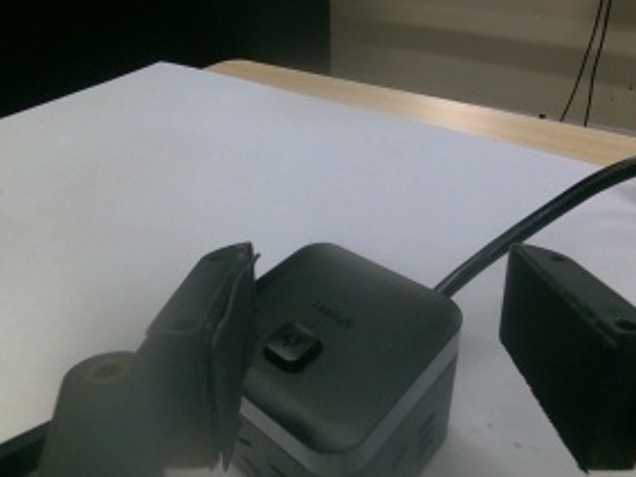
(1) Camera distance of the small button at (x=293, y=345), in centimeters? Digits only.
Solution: 12.6
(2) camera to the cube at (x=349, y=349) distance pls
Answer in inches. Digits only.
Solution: 4.9
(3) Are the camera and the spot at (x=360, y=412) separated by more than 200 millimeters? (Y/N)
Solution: N
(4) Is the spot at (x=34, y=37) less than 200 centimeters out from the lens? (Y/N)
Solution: Y
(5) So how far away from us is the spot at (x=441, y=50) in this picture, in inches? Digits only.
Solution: 55.4
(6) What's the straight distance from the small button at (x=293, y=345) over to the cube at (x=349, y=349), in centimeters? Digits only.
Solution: 1.5
